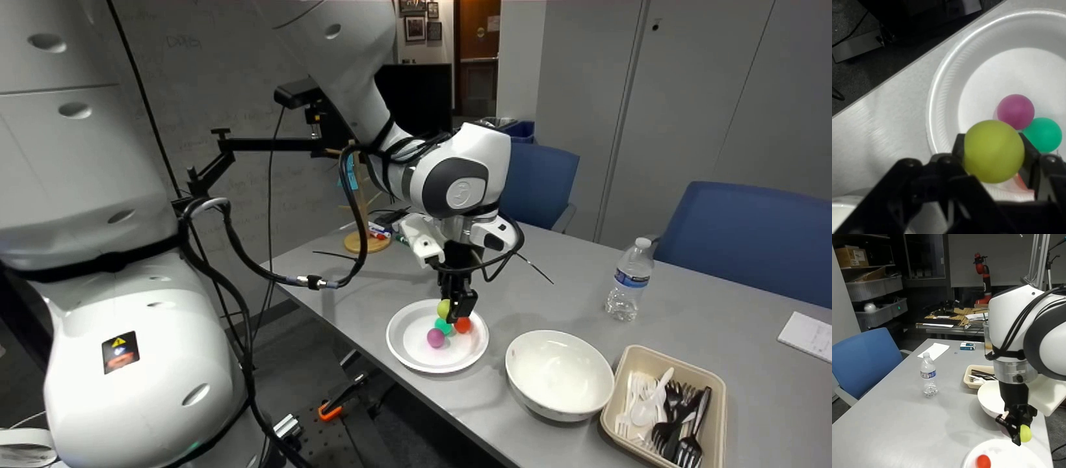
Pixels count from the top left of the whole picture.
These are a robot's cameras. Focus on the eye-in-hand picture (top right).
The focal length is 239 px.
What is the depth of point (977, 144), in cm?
14.7
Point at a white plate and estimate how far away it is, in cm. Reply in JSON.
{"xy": [1027, 68], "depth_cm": 27.6}
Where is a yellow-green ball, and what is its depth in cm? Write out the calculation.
Pixel: (993, 150)
Endpoints: (993, 120), (993, 183)
Size in the image = 183 - 120 = 63 px
Real size ≈ 4.0 cm
Distance = focal length · real size / size in the image = 239 · 4.0 / 63 = 15.2 cm
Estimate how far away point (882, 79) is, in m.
1.04
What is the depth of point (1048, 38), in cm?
26.7
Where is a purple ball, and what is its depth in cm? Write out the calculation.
Pixel: (1016, 111)
Endpoints: (1000, 101), (1032, 119)
Size in the image = √((1032 - 1000)² + (119 - 101)²) = 37 px
Real size ≈ 3.9 cm
Distance = focal length · real size / size in the image = 239 · 3.9 / 37 = 25.2 cm
